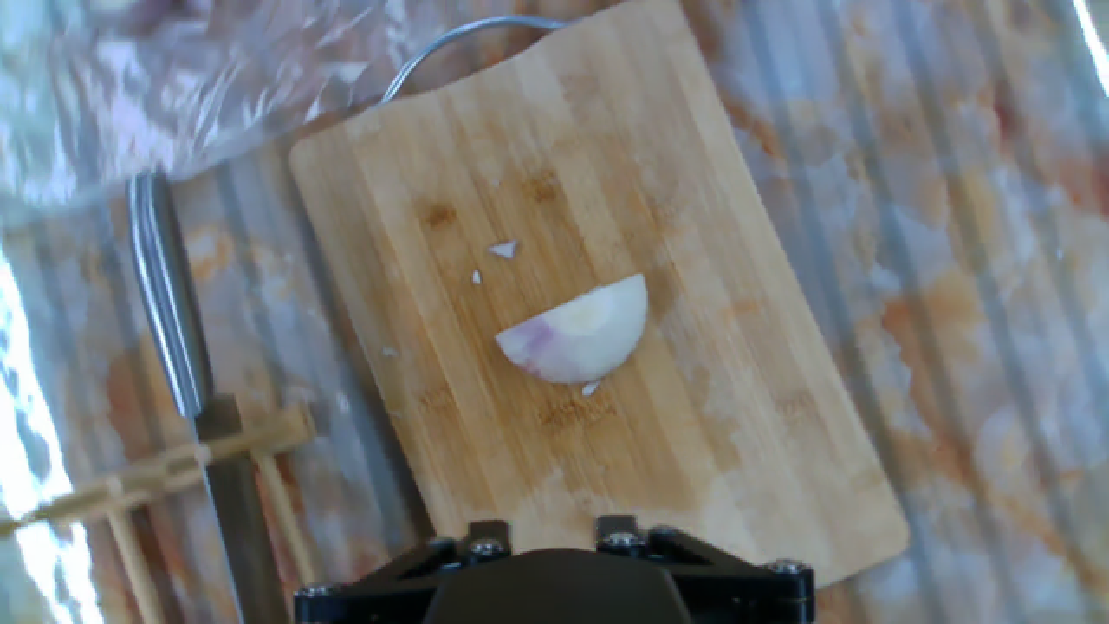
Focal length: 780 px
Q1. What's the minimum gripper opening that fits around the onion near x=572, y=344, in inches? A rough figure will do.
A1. 2

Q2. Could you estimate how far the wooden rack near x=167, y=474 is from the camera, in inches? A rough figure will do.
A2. 18

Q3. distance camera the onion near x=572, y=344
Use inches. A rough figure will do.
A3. 16

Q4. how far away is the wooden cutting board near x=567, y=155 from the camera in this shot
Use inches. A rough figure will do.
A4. 17

